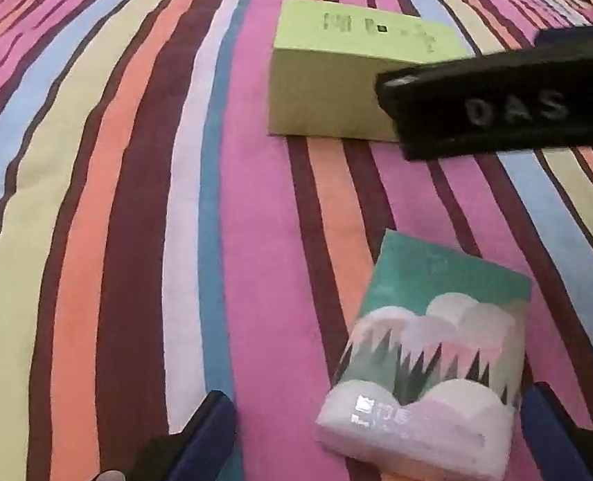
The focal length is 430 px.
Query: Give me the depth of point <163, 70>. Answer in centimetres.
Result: 22.0 centimetres
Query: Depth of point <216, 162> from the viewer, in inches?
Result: 7.0 inches
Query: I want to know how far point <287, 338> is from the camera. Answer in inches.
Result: 5.2 inches
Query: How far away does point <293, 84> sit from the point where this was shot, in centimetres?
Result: 16.5 centimetres
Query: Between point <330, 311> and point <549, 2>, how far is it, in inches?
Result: 24.2 inches
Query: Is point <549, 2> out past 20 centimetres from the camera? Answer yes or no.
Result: yes
